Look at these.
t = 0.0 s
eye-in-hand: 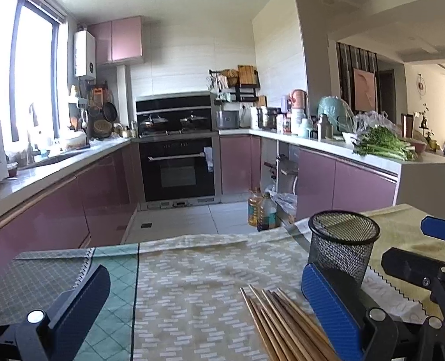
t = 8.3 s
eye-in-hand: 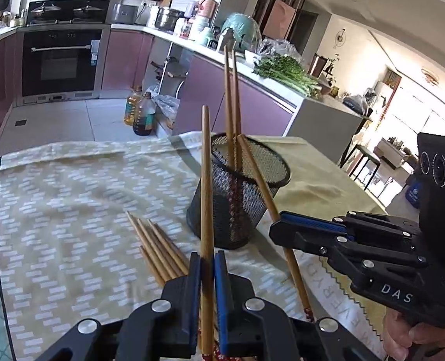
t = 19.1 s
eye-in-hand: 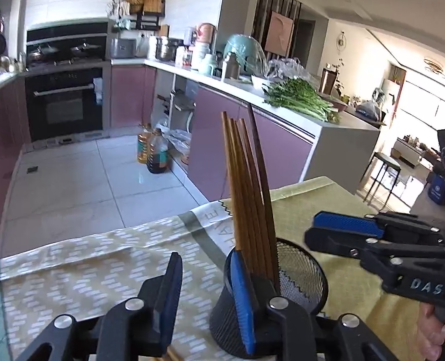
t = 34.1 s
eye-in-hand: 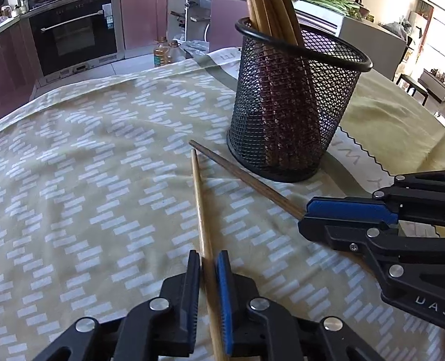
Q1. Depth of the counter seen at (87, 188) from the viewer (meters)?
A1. 0.15 metres

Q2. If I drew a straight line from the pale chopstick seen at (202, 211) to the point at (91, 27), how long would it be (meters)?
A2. 2.31 metres

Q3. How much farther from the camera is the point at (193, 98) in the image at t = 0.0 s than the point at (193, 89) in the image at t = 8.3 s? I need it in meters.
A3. 1.36 metres

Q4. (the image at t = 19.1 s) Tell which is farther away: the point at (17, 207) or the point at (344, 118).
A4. the point at (17, 207)

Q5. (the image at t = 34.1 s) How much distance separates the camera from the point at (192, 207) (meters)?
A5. 0.15 metres

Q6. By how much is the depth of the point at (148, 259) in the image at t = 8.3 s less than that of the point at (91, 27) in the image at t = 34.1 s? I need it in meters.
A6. 1.37 metres

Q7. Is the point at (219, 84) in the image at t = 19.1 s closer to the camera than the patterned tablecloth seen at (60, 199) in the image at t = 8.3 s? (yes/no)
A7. no

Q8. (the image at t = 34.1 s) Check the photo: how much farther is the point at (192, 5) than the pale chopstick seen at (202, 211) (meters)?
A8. 1.18 metres

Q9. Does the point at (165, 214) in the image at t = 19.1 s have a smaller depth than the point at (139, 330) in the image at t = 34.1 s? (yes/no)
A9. no

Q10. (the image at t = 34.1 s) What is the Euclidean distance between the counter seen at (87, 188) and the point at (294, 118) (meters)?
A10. 0.14 metres

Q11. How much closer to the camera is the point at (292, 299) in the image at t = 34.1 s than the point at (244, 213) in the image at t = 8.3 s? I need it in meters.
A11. 0.11 metres

